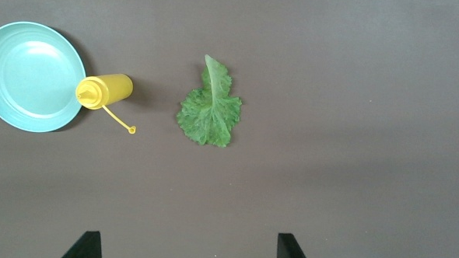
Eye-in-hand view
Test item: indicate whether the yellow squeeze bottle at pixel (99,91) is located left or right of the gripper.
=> Left
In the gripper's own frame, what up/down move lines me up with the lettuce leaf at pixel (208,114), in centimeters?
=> Up 4.4 cm
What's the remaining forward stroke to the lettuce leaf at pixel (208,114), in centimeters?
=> 40.9 cm
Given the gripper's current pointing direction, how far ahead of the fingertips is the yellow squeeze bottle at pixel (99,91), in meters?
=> 0.276 m
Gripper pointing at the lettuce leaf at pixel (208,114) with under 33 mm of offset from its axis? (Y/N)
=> N
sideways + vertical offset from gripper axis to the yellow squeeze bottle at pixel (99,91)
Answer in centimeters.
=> Left 14.6 cm / up 8.5 cm
